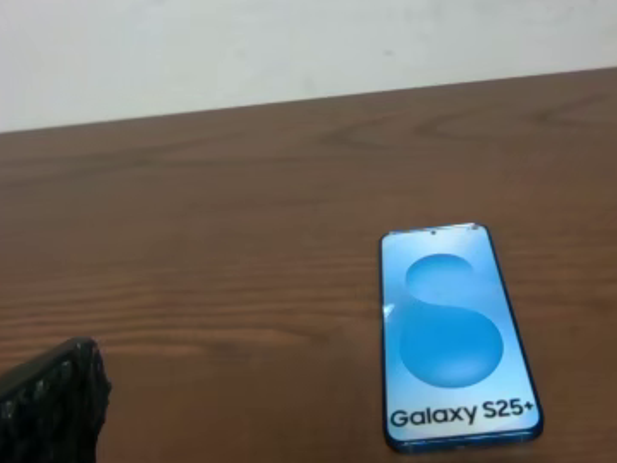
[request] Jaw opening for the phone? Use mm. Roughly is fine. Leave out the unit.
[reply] 73
